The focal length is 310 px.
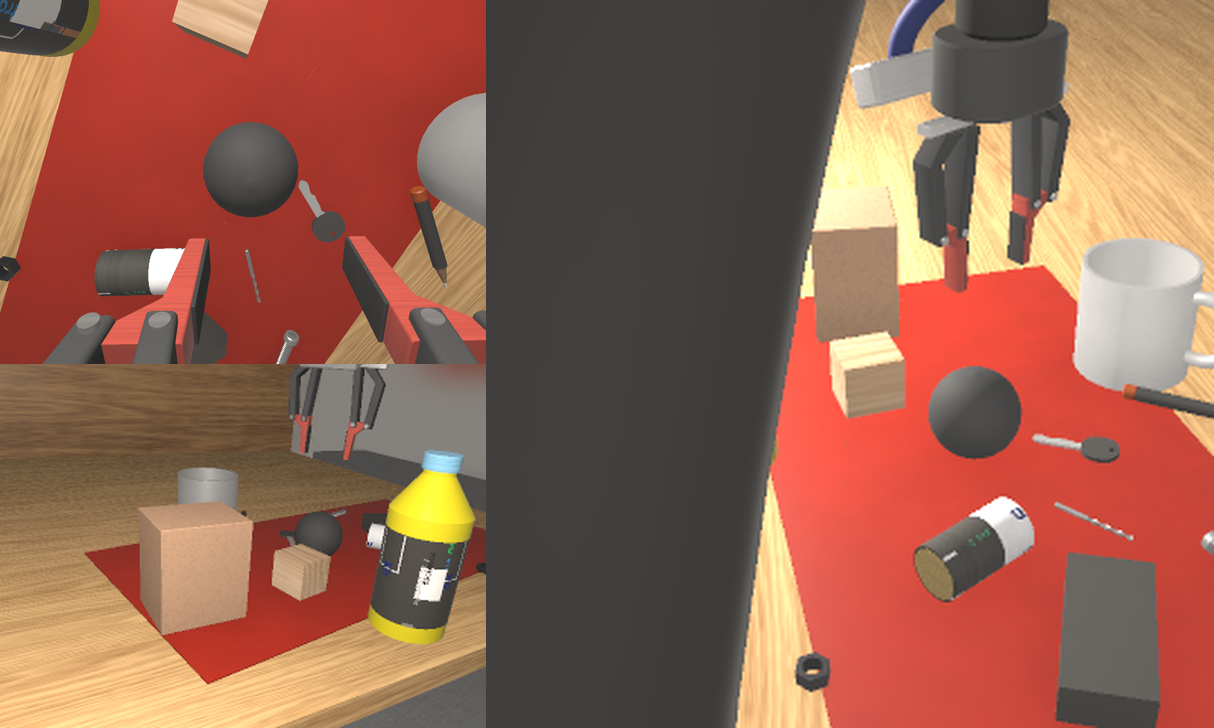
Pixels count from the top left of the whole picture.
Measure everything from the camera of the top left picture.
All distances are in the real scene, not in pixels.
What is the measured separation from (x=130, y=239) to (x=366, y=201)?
0.601 ft

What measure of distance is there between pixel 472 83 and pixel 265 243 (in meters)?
0.18

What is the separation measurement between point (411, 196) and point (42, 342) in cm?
33.0

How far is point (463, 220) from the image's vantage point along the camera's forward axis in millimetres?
244

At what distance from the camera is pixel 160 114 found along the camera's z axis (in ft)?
0.71

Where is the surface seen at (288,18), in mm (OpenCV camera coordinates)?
(28, -103, 197)

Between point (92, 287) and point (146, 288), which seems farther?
point (92, 287)

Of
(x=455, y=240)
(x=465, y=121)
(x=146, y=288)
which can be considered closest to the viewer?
(x=465, y=121)

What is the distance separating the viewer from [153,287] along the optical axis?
22.0 centimetres

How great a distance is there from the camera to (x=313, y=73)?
20.8 cm

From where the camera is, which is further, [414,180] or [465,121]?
[414,180]

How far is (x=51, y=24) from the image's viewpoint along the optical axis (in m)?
0.16

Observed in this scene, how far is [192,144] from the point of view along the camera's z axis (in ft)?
0.73

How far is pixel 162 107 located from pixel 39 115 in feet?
0.28

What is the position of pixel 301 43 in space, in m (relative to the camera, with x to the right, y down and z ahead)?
(0.037, -0.089, 0.202)

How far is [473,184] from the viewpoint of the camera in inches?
6.77

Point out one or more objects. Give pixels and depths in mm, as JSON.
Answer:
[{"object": "block", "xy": [221, 22], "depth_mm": 162}, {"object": "ball", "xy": [250, 169], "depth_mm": 168}, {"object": "bolt", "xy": [287, 345], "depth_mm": 267}, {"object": "battery", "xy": [135, 271], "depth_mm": 219}, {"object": "key", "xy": [322, 218], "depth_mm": 237}, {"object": "nut", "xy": [10, 266], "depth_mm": 243}]

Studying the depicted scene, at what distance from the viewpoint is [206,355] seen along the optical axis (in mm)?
251
